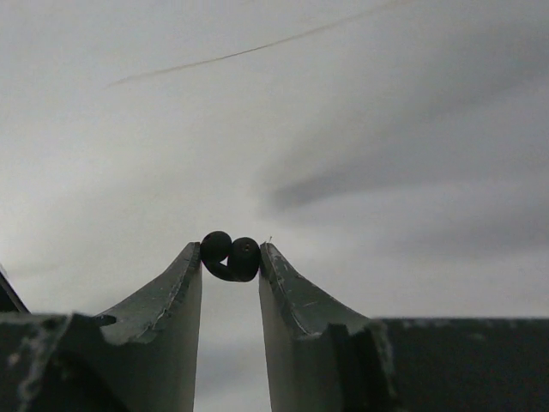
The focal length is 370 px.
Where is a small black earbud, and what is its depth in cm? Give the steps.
Pixel: (218, 248)
Edge pixels: (224, 280), (233, 241)
Size in the image = sqrt((233 - 224)^2 + (280 - 241)^2) = 40 px
Physical size: about 1.6 cm
Depth = focal length * physical size / size in the image = 370 * 1.6 / 40 = 14.8 cm
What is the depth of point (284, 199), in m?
0.173
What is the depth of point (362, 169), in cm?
16.6
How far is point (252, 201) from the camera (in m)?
0.174
